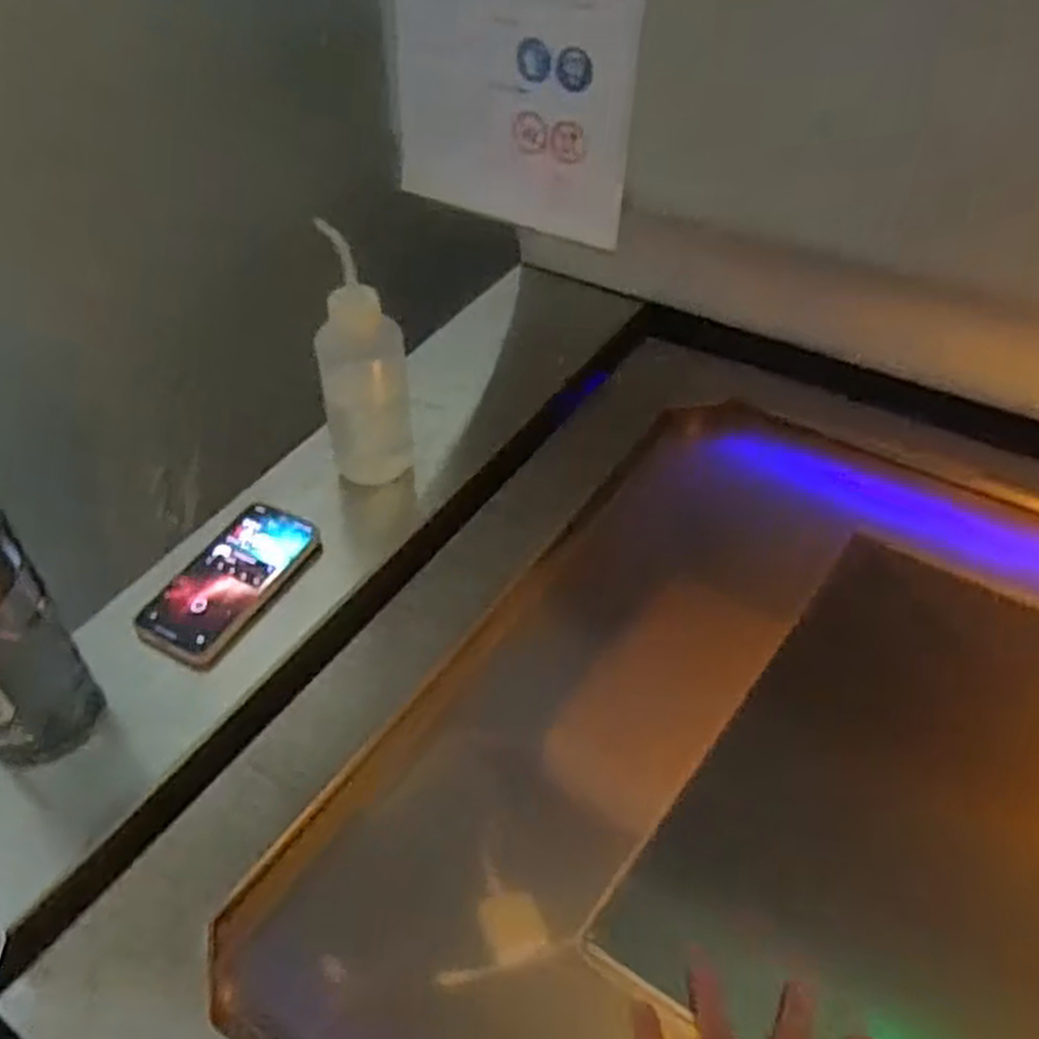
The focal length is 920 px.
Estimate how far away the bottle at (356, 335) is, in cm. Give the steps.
Edges: (333, 225), (360, 487)
True size ≈ 22.0 cm
Size in the image = √((360 - 333)² + (487 - 225)²) = 263 px
Depth = focal length × true size / size in the image = 920 × 22.0 / 263 = 77.0 cm
